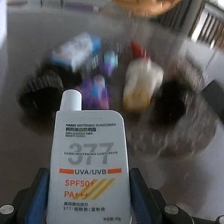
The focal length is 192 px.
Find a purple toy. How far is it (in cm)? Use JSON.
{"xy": [95, 92], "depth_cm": 26.0}
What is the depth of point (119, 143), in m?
0.117
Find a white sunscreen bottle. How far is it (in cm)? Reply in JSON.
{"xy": [89, 157], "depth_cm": 11.2}
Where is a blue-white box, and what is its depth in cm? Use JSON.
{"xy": [76, 52], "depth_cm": 32.2}
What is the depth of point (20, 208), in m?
0.076
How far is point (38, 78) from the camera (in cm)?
23.1
